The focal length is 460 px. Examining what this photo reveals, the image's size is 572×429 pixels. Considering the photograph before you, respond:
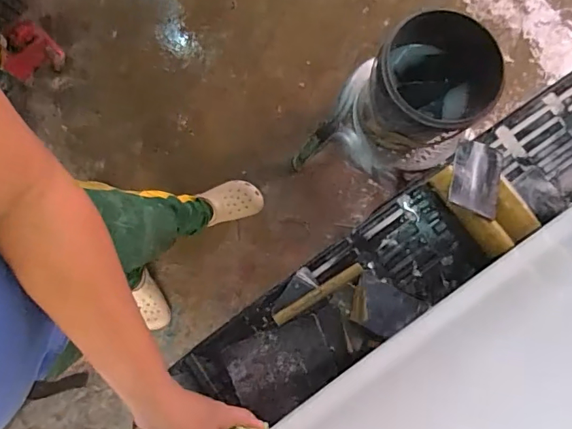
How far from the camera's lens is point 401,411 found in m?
0.575

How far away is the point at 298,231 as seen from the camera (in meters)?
1.486

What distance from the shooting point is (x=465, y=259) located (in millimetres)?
712

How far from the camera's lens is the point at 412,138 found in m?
0.977

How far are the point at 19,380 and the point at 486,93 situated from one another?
95.7 centimetres

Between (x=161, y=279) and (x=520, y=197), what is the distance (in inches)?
41.86

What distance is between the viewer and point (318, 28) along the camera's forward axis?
5.454 ft

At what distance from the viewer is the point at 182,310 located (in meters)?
1.415

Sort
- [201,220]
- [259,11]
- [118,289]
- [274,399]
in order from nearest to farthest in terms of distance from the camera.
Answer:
1. [118,289]
2. [274,399]
3. [201,220]
4. [259,11]

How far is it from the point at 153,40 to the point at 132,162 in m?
0.426

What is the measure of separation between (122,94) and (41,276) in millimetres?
1256

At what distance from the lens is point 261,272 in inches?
57.38

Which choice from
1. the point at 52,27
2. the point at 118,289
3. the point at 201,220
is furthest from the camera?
the point at 52,27

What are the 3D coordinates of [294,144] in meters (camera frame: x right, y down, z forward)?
(0.027, -0.233, 1.548)

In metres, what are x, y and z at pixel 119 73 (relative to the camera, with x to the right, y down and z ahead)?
(-0.564, -0.478, 1.520)

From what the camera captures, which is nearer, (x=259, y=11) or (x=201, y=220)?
(x=201, y=220)

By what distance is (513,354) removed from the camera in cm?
57.0

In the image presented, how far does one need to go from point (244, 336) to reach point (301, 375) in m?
0.096

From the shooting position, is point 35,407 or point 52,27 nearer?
point 35,407

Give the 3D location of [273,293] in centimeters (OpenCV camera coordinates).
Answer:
(-1.9, 11.7, 68.5)

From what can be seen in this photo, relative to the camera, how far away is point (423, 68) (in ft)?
3.341

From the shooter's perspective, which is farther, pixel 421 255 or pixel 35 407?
pixel 35 407

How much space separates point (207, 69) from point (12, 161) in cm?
132.3
